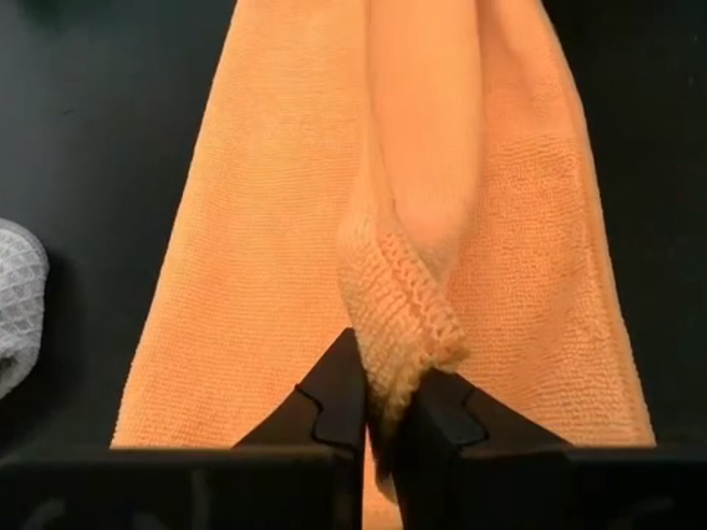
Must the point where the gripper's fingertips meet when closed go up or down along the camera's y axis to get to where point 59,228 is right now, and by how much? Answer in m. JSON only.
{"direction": "up", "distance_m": 0.039}

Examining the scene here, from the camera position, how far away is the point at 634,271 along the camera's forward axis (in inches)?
7.01

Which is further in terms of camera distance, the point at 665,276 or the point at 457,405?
the point at 665,276

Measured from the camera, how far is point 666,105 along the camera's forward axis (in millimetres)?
209

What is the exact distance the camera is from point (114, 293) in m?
0.22

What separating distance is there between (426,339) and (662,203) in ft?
0.49

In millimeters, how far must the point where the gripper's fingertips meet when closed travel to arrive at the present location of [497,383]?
59

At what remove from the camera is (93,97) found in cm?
29.0

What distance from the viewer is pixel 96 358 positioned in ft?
0.66

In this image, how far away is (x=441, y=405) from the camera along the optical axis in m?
0.07

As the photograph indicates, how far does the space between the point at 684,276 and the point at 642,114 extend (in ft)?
0.25

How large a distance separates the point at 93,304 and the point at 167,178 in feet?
0.24

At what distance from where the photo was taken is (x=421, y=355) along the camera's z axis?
0.09 metres

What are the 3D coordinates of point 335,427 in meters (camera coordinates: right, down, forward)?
(-0.002, 0.021, 0.062)

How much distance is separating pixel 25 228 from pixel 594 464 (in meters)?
0.27

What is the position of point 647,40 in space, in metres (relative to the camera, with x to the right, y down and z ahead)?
(0.136, -0.104, 0.228)

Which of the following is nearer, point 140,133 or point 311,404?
point 311,404

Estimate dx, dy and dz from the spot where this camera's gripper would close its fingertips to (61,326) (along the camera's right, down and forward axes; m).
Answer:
(-0.141, 0.009, 0.104)

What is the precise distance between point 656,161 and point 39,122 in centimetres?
33.8

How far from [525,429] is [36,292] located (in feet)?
0.74

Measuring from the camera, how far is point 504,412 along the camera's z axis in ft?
0.22

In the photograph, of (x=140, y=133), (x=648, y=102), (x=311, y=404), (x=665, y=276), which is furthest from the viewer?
(x=140, y=133)

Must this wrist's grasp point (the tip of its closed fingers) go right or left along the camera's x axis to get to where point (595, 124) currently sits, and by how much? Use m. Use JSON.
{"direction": "right", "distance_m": 0.100}

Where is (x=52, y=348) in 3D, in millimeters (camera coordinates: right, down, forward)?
(-138, 38, 209)

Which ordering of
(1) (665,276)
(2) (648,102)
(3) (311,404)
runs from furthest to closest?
(2) (648,102), (1) (665,276), (3) (311,404)

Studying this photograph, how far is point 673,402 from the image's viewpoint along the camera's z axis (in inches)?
6.12

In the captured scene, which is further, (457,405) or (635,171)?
(635,171)
